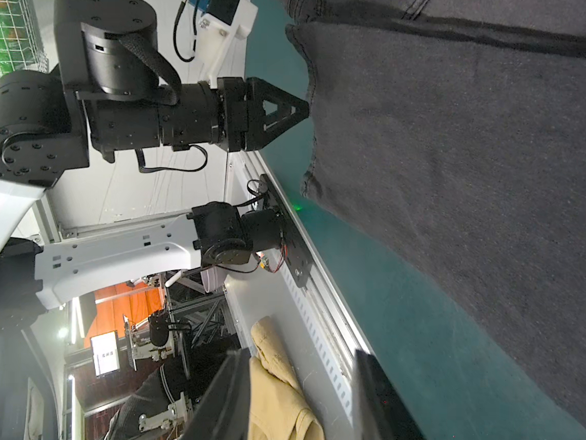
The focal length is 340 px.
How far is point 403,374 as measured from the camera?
37.2 cm

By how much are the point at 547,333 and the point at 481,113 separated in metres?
0.140

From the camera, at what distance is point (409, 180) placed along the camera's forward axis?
307 millimetres

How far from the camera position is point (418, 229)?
1.015ft

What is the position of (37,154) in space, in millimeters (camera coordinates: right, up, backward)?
(-200, 49, -261)

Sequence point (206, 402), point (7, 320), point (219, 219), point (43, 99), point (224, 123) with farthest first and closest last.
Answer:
1. point (219, 219)
2. point (7, 320)
3. point (224, 123)
4. point (43, 99)
5. point (206, 402)

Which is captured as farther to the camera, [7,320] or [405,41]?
[7,320]

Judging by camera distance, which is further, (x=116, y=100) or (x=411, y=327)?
(x=411, y=327)

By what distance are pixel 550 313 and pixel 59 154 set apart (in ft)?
1.206

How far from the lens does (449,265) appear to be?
0.288 m

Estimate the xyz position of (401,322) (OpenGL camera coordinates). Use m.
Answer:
(0.109, -0.094, -0.361)

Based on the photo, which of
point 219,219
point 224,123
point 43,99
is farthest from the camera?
point 219,219

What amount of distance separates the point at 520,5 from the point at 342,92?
0.618ft

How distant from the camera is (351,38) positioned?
1.105ft

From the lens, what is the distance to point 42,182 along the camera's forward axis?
28.8 cm

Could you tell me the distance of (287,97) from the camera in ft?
1.139

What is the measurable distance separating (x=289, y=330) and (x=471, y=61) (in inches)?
19.78

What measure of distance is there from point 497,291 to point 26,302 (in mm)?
471

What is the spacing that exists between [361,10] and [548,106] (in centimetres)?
19.4

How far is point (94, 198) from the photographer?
2.519 ft

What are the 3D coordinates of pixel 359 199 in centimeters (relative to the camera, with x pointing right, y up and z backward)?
(7.3, 2.3, -37.6)

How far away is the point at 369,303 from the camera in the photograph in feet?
1.324

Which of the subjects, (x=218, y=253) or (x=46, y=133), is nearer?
(x=46, y=133)
